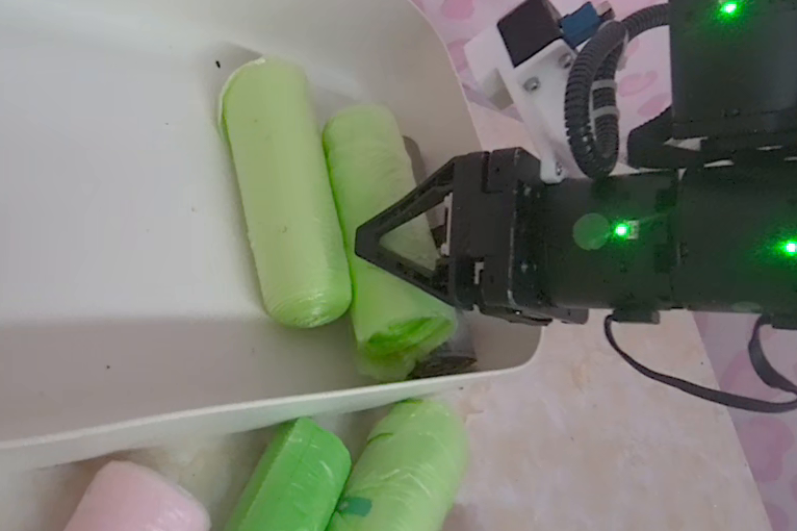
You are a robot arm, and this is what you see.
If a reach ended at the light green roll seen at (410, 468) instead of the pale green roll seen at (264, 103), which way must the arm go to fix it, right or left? left
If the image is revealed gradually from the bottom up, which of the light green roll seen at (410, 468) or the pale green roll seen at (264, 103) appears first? the light green roll
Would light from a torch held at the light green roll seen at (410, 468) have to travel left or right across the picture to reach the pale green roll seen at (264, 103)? left
